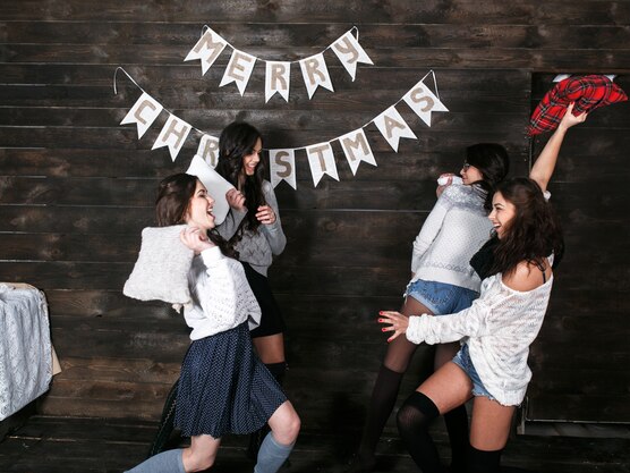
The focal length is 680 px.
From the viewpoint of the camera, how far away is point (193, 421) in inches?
84.5

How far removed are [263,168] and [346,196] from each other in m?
0.69

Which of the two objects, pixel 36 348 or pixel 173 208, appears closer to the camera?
pixel 173 208

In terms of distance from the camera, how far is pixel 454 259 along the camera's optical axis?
2.58 metres

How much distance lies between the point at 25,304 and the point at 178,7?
1.63 metres

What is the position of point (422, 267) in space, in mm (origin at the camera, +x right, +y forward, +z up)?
(421, 2651, -120)

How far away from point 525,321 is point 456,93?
1532mm

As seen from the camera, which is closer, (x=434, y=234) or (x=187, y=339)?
(x=434, y=234)

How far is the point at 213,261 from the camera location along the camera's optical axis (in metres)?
2.07

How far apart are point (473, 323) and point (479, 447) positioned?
1.29 feet

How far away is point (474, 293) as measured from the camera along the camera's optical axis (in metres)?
2.62

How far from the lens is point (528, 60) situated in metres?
3.28

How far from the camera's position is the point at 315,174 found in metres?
3.33

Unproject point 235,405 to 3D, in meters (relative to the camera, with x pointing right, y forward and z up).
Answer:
(-0.26, 2.18, -0.55)

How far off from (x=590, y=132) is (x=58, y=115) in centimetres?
274

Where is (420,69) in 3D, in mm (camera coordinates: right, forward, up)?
(519, 3303, 815)

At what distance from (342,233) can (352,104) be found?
25.0 inches

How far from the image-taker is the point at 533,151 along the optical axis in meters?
3.52

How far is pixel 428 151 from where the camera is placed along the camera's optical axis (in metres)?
3.32

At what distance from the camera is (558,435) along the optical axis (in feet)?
11.8

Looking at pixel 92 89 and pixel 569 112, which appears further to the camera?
pixel 92 89

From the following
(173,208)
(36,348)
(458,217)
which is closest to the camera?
(173,208)

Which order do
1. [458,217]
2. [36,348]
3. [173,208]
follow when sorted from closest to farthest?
[173,208], [458,217], [36,348]
